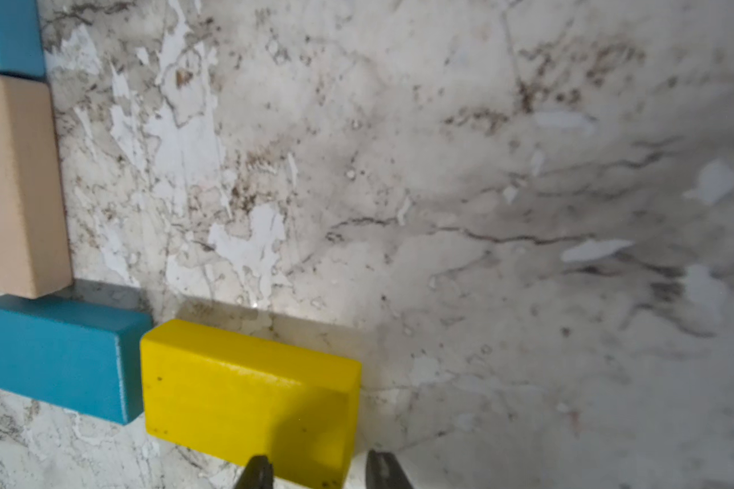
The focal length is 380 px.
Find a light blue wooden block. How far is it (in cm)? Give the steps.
Location: (63, 350)
Opposite edges: (51, 403), (71, 300)
Apparent size = √((71 - 51)² + (403 - 300)²) = 105 px
Actual size ≈ 3.2 cm
Depth = focal length · actual size / apparent size = 380 · 3.2 / 105 = 11.6 cm
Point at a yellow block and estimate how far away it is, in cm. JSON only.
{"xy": [241, 395], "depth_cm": 9.5}
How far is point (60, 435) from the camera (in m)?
0.151
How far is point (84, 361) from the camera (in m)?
0.115
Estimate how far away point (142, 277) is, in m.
0.120
